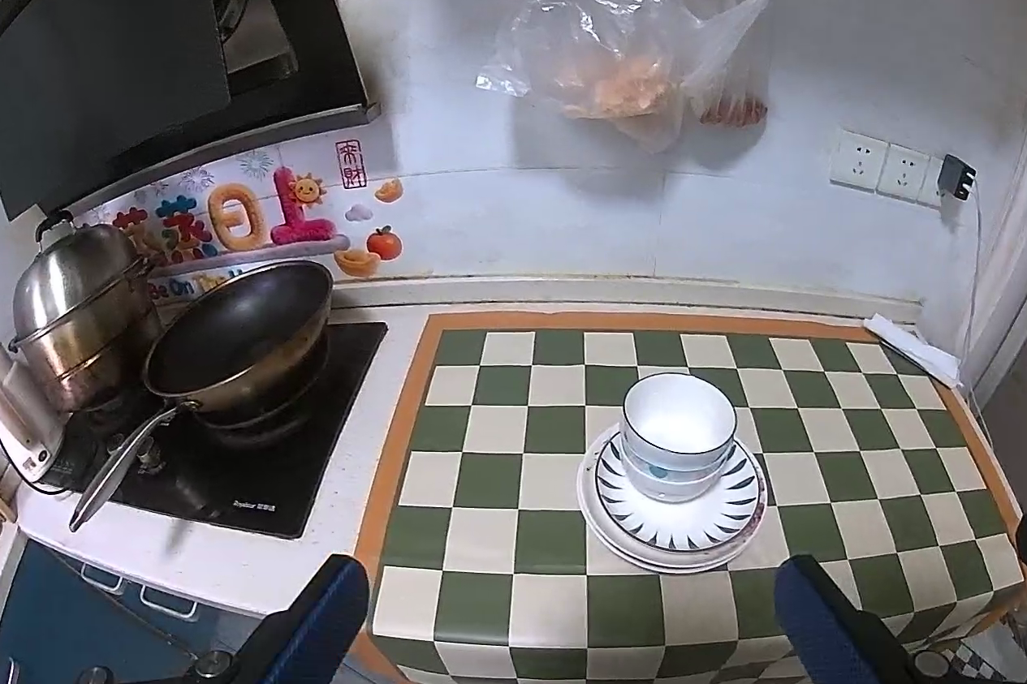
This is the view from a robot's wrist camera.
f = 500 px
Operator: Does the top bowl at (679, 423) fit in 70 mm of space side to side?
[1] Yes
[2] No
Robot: [2]
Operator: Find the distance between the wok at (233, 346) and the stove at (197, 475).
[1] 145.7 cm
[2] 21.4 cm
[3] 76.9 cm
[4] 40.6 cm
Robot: [2]
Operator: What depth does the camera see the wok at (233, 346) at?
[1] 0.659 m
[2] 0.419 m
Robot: [1]
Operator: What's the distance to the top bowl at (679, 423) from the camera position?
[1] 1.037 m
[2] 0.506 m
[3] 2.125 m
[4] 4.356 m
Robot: [2]
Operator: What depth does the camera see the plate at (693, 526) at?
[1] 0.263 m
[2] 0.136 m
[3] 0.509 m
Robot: [3]
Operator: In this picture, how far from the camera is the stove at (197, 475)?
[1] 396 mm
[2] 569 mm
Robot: [2]
